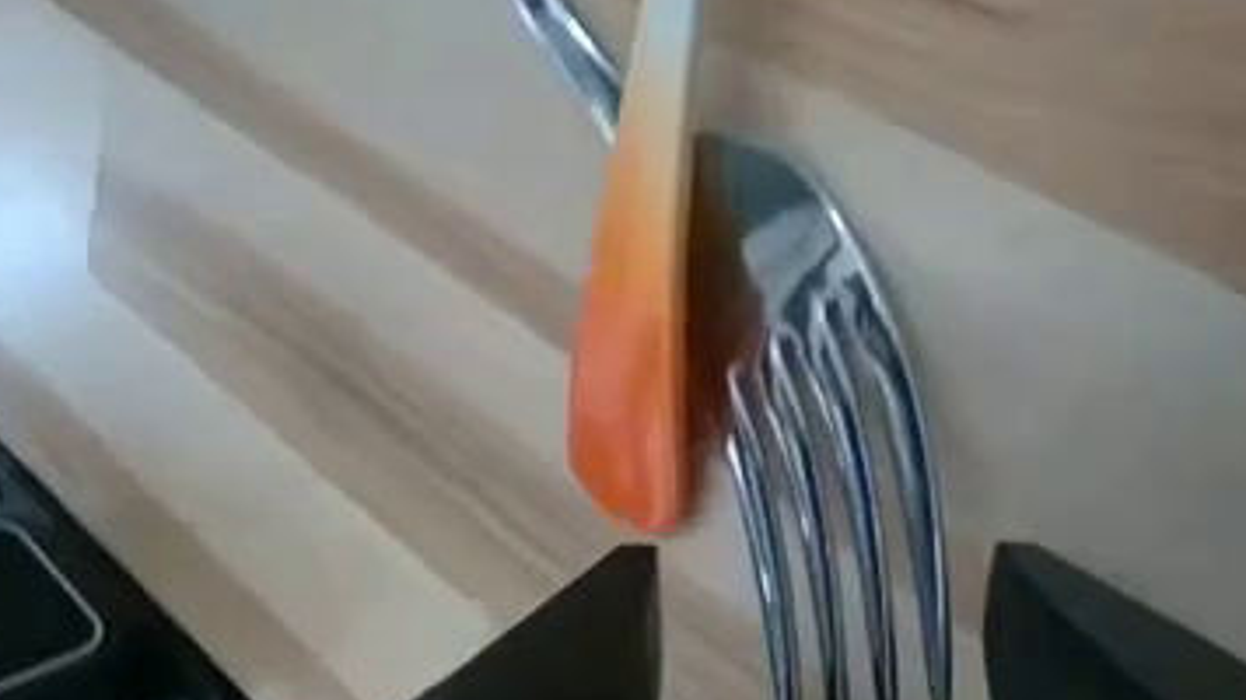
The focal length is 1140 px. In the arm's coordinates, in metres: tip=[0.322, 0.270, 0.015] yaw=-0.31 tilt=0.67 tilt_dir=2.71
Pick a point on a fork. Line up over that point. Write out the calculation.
Fork: at (824, 337)
Where the gripper would land: (892, 542)
Gap right in the image: about -0.009 m
Gap up in the image: about 0.021 m
Image right, in the arm's axes = (cos(yaw), sin(yaw)) = (cos(-0.31), sin(-0.31)) = (0.952, -0.305)
Image up, in the arm's axes = (-sin(yaw), cos(yaw)) = (0.305, 0.952)
Move = gap right * image right + gap up * image up = -0.009 * (0.952, -0.305) + 0.021 * (0.305, 0.952) = (-0.002, 0.023) m
Target = tip + move = (0.322, 0.270) + (-0.002, 0.023) = (0.320, 0.293) m
Length of the move = sqrt((-0.002)^2 + 0.023^2) = 0.023 m
Lined up to begin with (within 0.02 m)? 0.023 >= 0.02, so no
